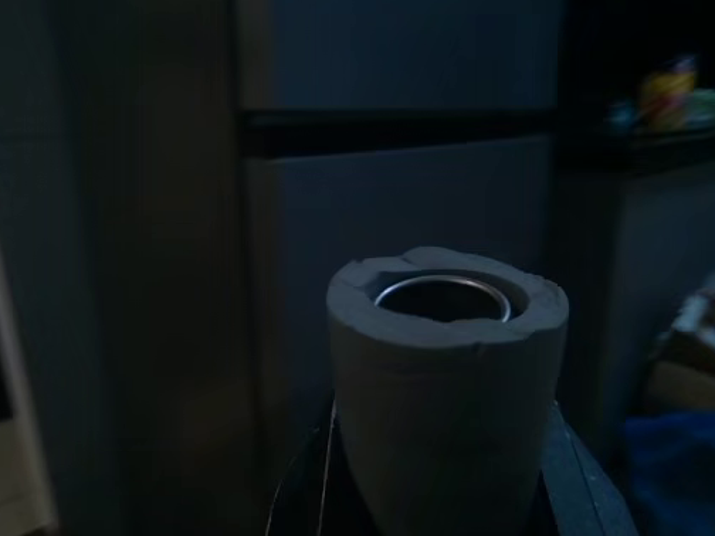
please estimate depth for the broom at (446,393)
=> 5.8 cm.
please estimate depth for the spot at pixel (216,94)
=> 50.1 cm.
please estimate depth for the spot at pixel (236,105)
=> 49.4 cm.
